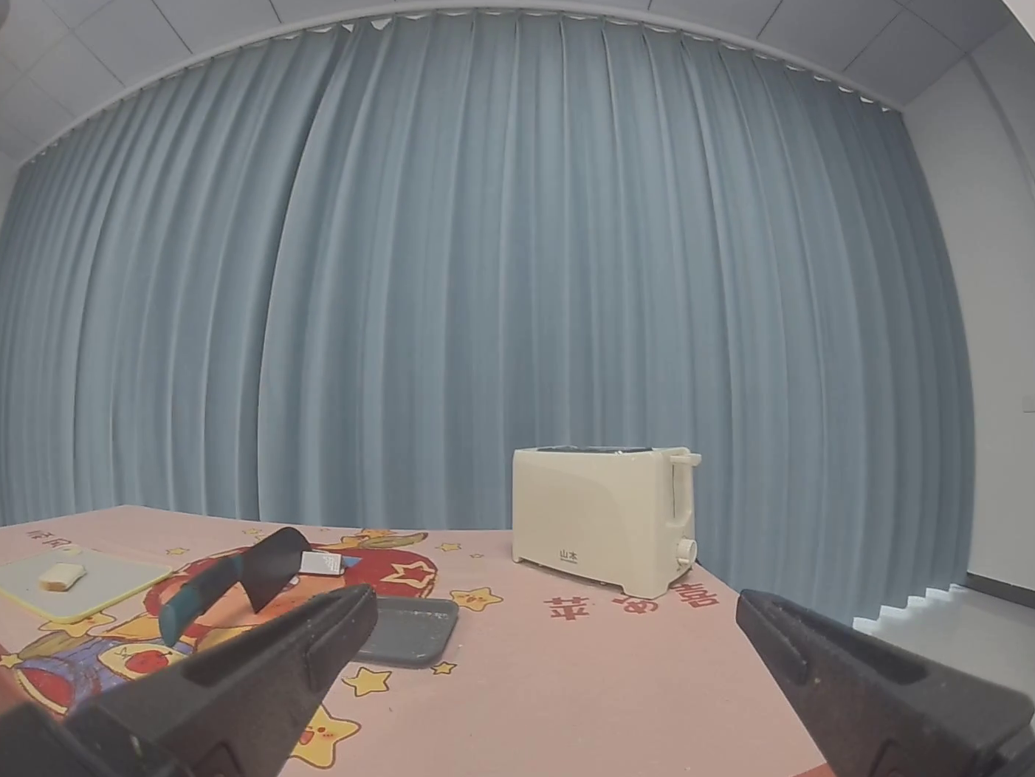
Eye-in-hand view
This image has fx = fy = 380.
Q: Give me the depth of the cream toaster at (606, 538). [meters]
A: ~0.417 meters
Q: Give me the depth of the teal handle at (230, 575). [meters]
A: ~0.269 meters
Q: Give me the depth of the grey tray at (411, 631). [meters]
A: ~0.303 meters
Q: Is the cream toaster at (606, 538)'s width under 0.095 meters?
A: No
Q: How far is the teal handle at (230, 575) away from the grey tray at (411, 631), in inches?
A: ~7.1 inches
